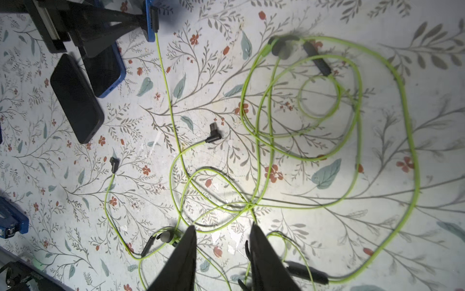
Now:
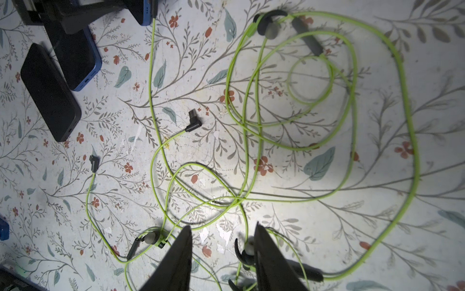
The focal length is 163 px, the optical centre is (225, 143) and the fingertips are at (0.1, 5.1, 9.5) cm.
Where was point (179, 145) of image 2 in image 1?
[195, 151]
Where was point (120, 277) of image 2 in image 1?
[133, 273]
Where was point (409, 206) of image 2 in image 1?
[410, 216]
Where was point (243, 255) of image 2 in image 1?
[251, 256]
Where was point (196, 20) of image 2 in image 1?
[215, 39]
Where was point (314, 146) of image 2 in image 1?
[322, 157]
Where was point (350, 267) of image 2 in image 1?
[354, 271]
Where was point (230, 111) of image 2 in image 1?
[244, 122]
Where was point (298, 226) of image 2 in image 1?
[305, 231]
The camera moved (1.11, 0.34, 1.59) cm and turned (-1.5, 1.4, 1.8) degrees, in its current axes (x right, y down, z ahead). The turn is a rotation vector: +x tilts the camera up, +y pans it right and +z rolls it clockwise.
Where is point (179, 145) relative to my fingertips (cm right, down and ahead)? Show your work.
In image 1: (195, 151)
Lens distortion: small
Without the rotation = (195, 151) rotated by (1.5, -1.4, -1.8) degrees = (191, 148)
Disparity in x = 191 − 179 = 12 px
Pixels from centre = 191 − 225 = -34 px
Depth = (focal length × move right − pixels from centre × move ahead) ÷ disparity = (163 × 1.11 − (-34) × 1.59) ÷ 12 = (180.93 − (-54.06)) ÷ 12 = 234.99 ÷ 12 = 19.6 cm
Right of the camera = (x − centre x) × depth ÷ focal length = (179 − 225) × 19.6 ÷ 163 = -5.5 cm
Down from the camera = (y − centre y) × depth ÷ focal length = (145 − 143) × 19.6 ÷ 163 = 0.2 cm
From the fingertips = (right, down, depth) − fingertips = (-5.5, 0.2, 19.6) − (0.1, 5.1, 9.5) = (-5.6, -4.9, 10.1) cm
Would closing now pinch that exact spot? no
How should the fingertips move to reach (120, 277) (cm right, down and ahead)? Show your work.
In image 1: (133, 273)
Lens distortion: small
Without the rotation = (133, 273) rotated by (1.5, -1.4, -1.8) degrees = (134, 271)
Disparity in x = 134 − 120 = 14 px
Pixels from centre = 134 − 225 = -91 px
Depth = (focal length × move right − pixels from centre × move ahead) ÷ disparity = (163 × 1.11 − (-91) × 1.59) ÷ 14 = (180.93 − (-144.69)) ÷ 14 = 325.62 ÷ 14 = 23.3 cm
Right of the camera ≈ -15.0 cm
Down from the camera ≈ 17.9 cm
From the fingertips = (right, down, depth) − fingertips = (-15.0, 17.9, 23.3) − (0.1, 5.1, 9.5) = (-15.1, 12.8, 13.8) cm
Would closing now pinch that exact spot? no
